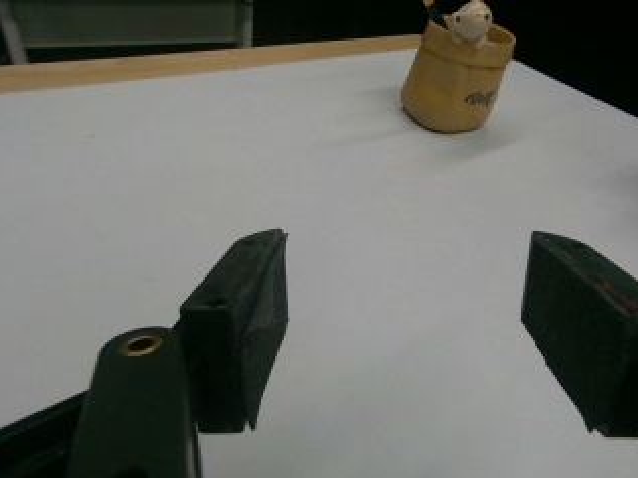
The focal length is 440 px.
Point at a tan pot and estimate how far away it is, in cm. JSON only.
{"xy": [450, 92], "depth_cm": 35.6}
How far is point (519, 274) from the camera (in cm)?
25.9
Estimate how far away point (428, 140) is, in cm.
36.8
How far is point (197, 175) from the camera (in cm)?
27.3
